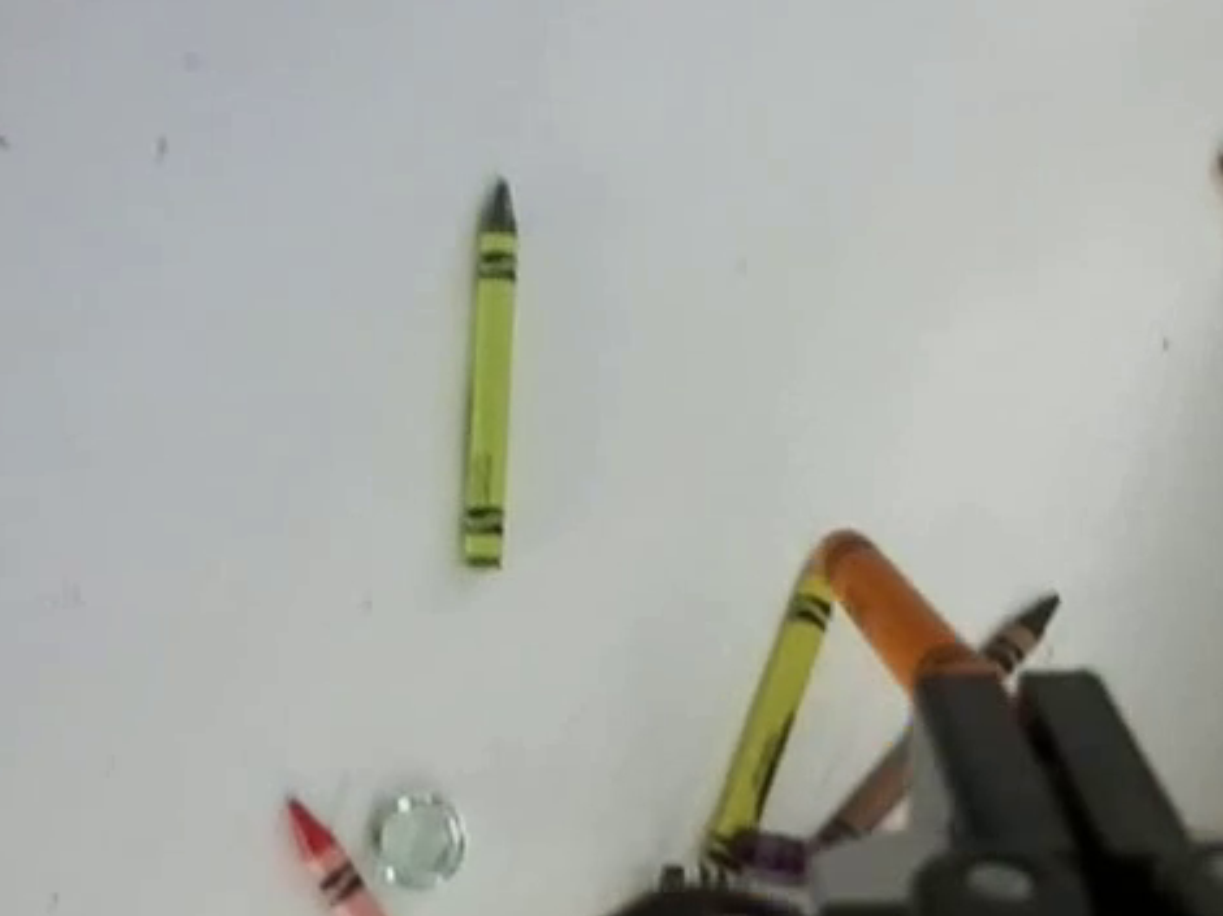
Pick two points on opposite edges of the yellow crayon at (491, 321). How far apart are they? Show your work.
True size ≈ 9.0 cm
Edges: (480, 566), (498, 184)
Apparent size = sqrt((498 - 480)^2 + (566 - 184)^2) = 382 px
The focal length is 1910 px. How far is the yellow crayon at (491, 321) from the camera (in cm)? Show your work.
Distance from the camera = focal length * true size / apparent size = 1910 * 9.0 / 382 = 45.0 cm
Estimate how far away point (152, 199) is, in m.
0.434
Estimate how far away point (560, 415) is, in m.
0.446
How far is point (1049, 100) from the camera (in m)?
0.479
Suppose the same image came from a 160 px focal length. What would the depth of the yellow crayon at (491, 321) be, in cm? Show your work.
Distance from the camera = focal length * true size / apparent size = 160 * 9.0 / 382 = 3.8 cm
